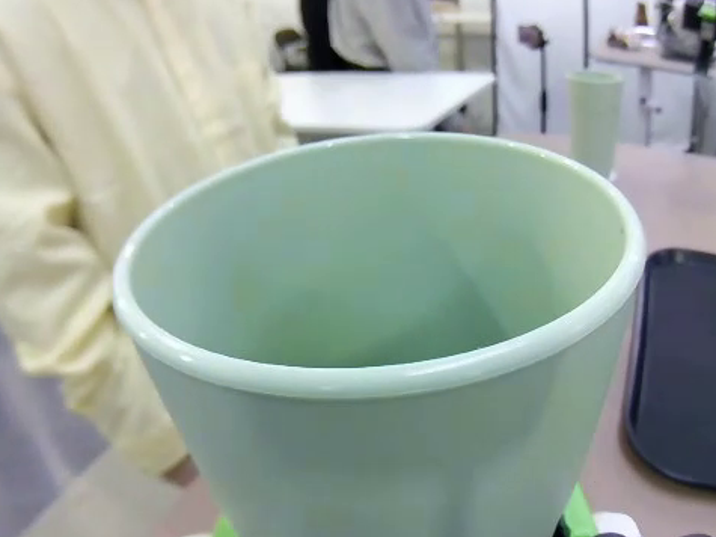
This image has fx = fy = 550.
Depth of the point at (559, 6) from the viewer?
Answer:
Approximately 237.9 cm.
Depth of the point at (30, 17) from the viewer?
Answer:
Approximately 41.2 cm.
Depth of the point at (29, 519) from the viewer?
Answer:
Approximately 129.5 cm.
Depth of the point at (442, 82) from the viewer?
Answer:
Approximately 144.3 cm.
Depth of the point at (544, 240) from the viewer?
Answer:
Approximately 10.4 cm.
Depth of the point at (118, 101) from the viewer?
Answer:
Approximately 49.3 cm.
